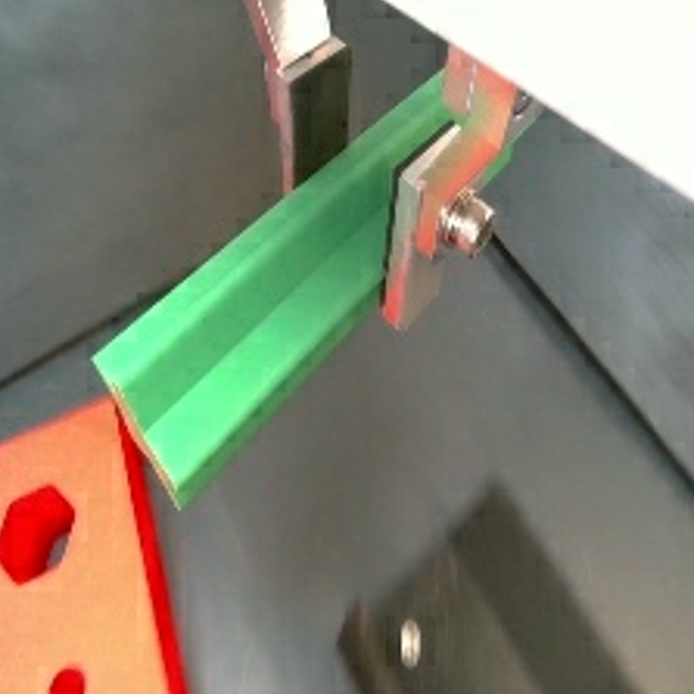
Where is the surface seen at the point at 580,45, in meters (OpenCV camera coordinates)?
(0.030, -0.029, 0.064)

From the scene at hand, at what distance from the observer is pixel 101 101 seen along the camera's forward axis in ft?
0.97

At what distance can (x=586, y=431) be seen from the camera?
0.33 metres

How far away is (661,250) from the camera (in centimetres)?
32.2

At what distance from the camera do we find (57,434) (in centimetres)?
24.0

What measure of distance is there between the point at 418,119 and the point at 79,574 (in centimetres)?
20.4

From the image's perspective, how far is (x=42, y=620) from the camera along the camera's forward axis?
0.20 meters

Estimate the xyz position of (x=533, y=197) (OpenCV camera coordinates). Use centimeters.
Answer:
(13.8, -8.3, 36.4)

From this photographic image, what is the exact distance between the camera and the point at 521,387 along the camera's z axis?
1.101ft

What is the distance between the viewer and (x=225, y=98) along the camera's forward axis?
0.33 m

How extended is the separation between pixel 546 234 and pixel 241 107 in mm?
230

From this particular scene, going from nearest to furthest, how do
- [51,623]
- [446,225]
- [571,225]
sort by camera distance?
1. [446,225]
2. [51,623]
3. [571,225]

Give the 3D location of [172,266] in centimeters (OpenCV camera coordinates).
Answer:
(-12.1, -4.2, 33.3)

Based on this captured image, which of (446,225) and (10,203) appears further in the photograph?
(10,203)

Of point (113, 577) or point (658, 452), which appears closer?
point (113, 577)

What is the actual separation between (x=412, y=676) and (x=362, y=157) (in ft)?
0.66

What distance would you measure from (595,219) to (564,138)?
0.166 ft

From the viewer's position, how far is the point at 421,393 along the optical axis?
327mm

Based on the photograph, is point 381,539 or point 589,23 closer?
point 589,23

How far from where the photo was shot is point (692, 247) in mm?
314

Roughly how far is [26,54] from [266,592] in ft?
0.89

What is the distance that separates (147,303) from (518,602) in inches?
10.62

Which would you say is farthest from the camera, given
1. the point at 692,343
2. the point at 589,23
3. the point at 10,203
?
the point at 692,343
